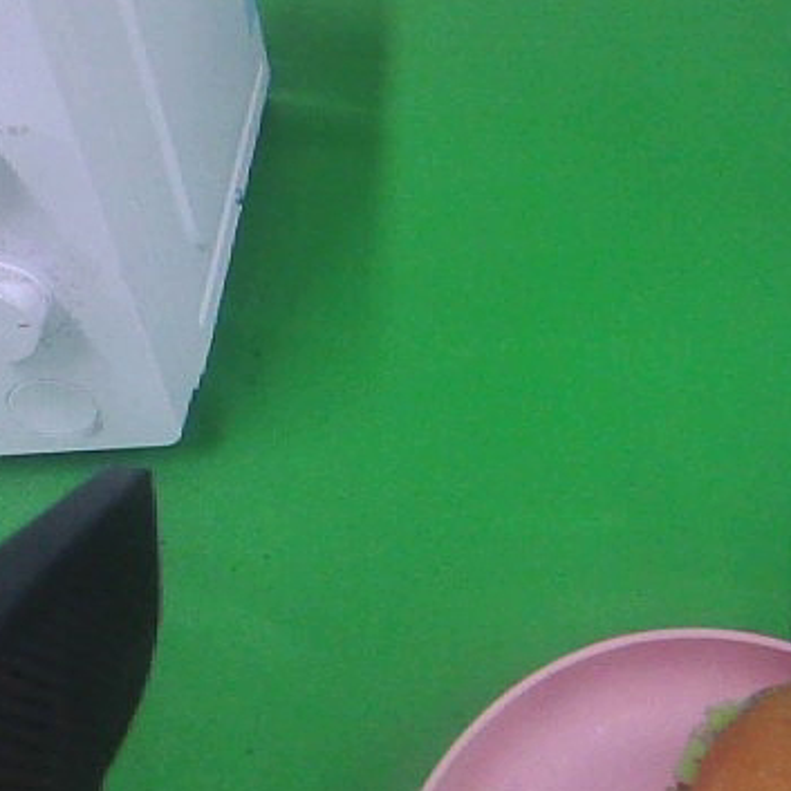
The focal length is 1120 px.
the pink plate @ (554,754) gripper-relative location:
Right: 0.027 meters, down: 0.214 meters, forward: 0.189 meters
depth reading for the burger @ (767,785):
0.285 meters
the burger @ (767,785) offset from gripper (L/R):
Right: 0.073 meters
the burger @ (767,785) vertical offset from gripper line, end-effector frame:
Down: 0.153 meters
